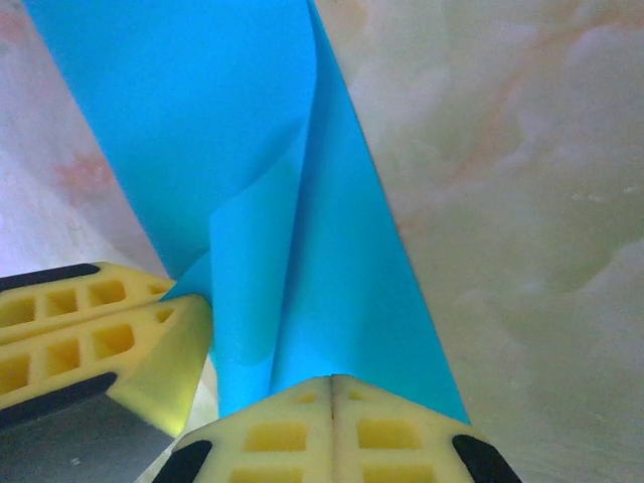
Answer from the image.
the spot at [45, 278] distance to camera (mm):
120
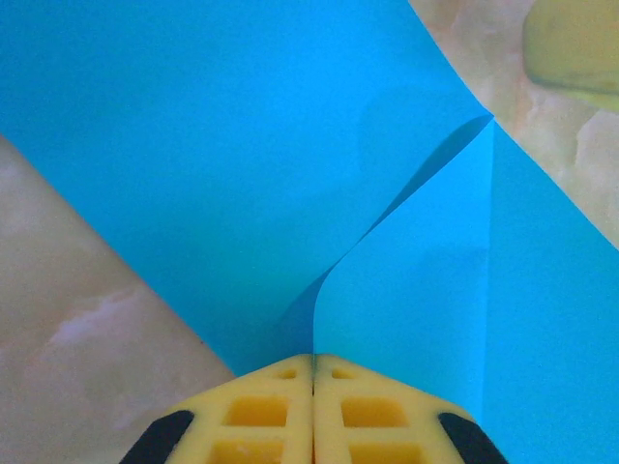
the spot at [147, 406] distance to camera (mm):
85
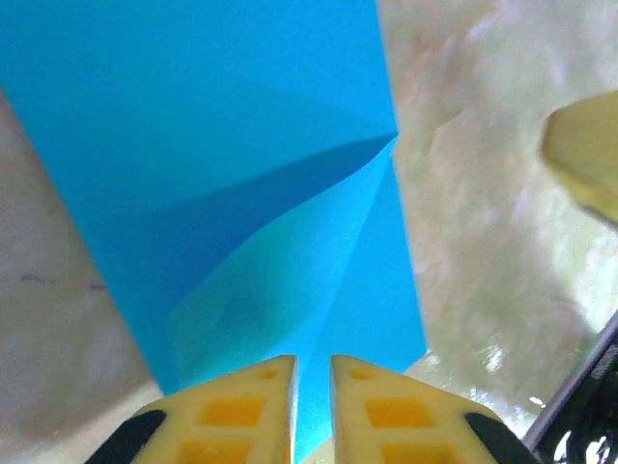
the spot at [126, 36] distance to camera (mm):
83
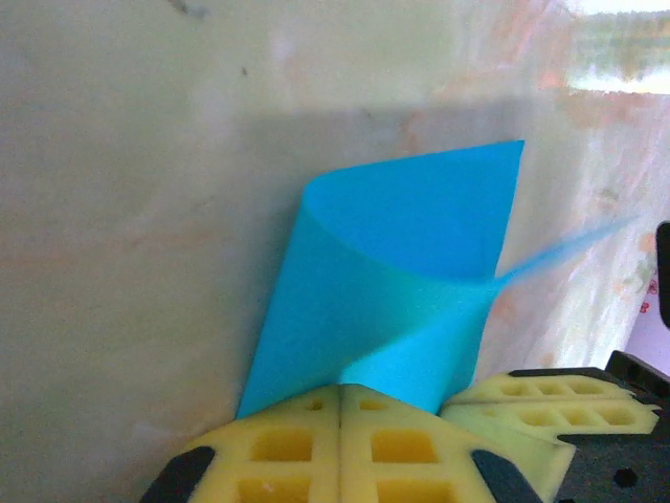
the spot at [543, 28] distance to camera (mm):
110
